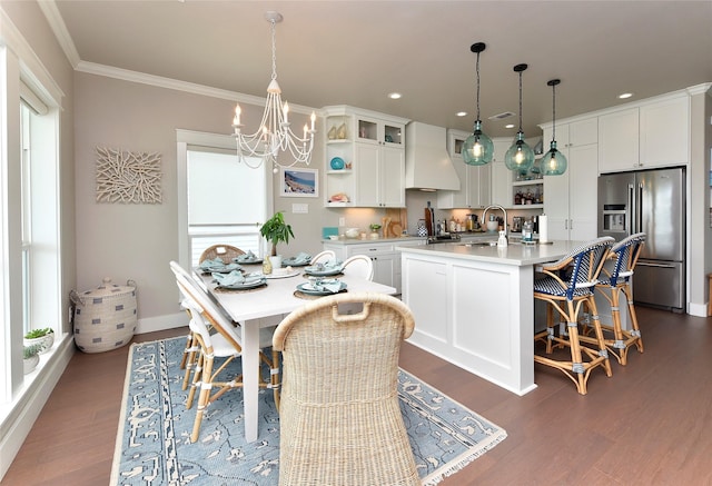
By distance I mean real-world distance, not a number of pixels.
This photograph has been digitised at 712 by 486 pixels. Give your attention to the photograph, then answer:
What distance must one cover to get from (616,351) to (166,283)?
422 centimetres

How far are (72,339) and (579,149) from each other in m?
6.23

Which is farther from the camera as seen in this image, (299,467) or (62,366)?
(62,366)

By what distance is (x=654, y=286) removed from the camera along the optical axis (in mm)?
4207

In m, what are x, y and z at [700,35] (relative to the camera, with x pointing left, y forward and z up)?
(-2.72, 2.74, 1.64)

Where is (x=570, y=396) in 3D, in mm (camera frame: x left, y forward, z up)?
(-1339, 2168, -960)

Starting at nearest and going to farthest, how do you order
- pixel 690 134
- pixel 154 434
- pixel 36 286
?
pixel 154 434 → pixel 36 286 → pixel 690 134

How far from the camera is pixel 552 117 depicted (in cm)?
486

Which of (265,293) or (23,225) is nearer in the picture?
(265,293)

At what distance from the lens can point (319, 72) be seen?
3361 millimetres

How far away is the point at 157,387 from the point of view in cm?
231

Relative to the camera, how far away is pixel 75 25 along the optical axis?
8.29ft

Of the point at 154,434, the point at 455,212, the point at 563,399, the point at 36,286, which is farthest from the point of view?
the point at 455,212

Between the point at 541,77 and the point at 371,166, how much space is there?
2.15 meters

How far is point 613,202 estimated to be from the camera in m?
4.48

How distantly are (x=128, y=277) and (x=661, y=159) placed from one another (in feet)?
19.9

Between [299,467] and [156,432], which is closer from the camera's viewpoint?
[299,467]

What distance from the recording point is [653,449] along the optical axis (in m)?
1.67

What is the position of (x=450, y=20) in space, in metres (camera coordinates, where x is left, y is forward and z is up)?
(-0.68, 2.51, 1.61)

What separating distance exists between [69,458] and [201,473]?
0.69 m

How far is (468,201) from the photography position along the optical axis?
5.96 m

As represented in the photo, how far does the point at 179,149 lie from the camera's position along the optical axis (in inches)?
141

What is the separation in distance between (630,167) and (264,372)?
4.92 m
